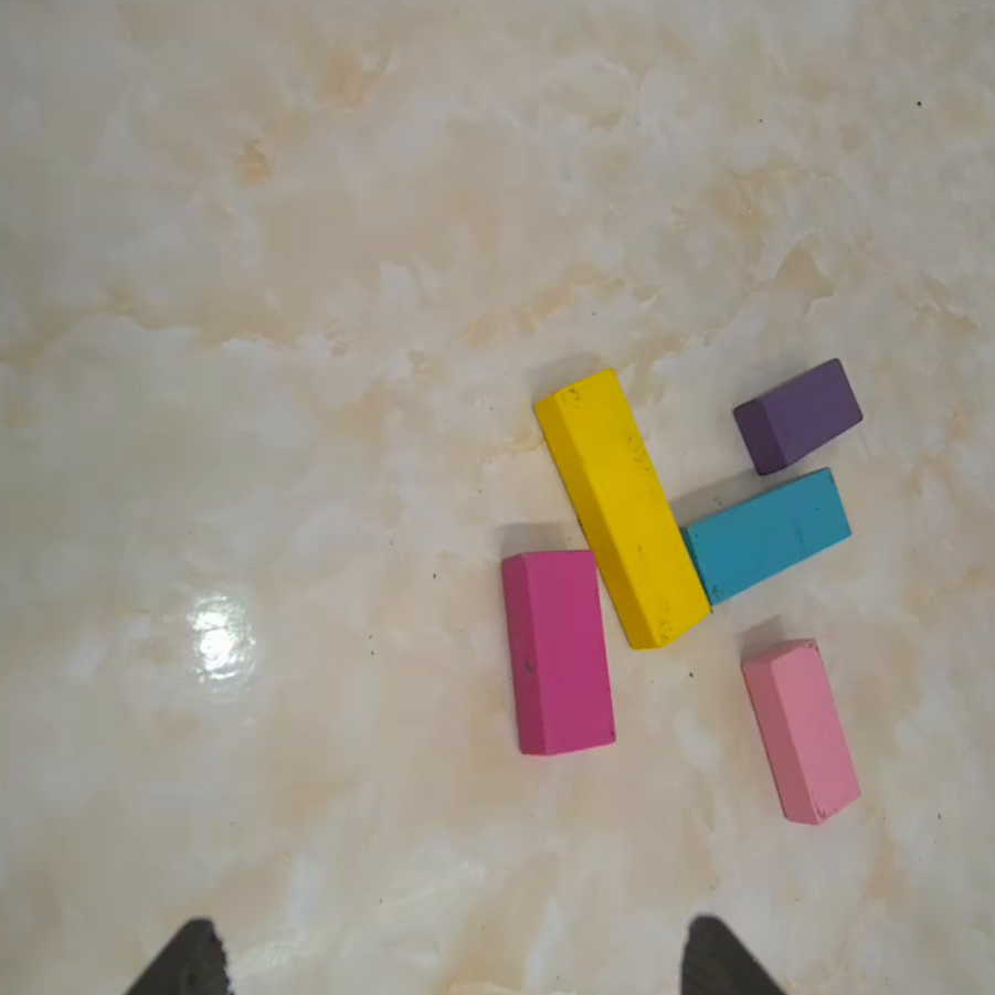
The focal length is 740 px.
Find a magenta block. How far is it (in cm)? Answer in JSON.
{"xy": [552, 581], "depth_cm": 24.0}
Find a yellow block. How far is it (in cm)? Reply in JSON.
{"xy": [590, 425], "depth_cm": 25.9}
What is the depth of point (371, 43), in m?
0.259
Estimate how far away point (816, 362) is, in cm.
34.8
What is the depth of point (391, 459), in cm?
23.7
